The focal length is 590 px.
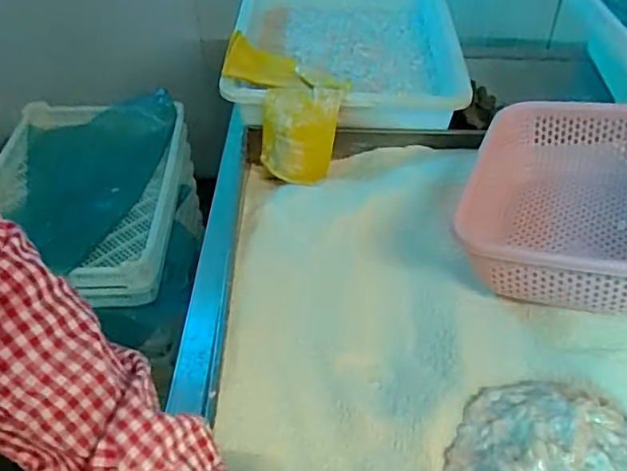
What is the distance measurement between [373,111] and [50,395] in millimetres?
536

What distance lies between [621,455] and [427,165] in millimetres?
418

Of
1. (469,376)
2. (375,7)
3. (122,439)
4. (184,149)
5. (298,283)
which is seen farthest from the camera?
(184,149)

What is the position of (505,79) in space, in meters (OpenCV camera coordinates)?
(0.350, -0.282, 1.051)

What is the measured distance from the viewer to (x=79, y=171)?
113.8 centimetres

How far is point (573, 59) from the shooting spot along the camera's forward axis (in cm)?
102.1

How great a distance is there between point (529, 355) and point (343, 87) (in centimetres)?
38.7

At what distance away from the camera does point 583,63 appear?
101.4 centimetres

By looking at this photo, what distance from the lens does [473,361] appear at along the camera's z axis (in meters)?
0.598

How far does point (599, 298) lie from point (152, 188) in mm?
791

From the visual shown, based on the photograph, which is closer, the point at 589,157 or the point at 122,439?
the point at 122,439

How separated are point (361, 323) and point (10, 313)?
14.72 inches

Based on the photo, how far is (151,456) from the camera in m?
0.337

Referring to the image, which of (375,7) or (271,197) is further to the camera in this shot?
(375,7)

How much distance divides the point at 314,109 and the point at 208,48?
0.705 m

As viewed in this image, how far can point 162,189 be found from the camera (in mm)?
1101

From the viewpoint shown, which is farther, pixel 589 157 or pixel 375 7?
pixel 375 7

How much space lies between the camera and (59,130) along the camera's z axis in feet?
3.886

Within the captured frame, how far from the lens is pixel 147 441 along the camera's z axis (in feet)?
1.118

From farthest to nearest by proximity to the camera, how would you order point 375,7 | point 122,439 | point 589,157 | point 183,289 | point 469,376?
point 183,289
point 375,7
point 589,157
point 469,376
point 122,439

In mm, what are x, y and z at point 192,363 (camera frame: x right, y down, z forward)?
(-135, 144, 663)

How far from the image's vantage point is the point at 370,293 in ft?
2.201

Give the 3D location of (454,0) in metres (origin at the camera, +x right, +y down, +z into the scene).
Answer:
(0.320, -0.530, 1.322)
